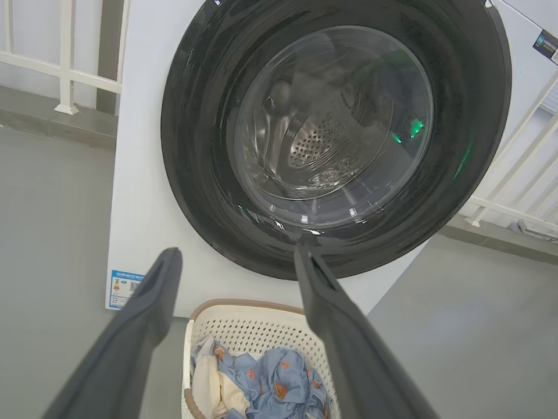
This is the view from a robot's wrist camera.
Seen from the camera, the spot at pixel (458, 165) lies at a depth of 45.2 cm.
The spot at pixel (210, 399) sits 45.0 cm from the camera.
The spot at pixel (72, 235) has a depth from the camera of 66.1 cm.
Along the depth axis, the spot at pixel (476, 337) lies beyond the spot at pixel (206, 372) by 50.9 cm.
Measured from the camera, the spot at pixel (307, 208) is 52.9 cm away.
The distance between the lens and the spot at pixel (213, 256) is 50.3 cm.
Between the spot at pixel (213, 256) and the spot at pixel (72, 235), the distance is 42.5 cm.
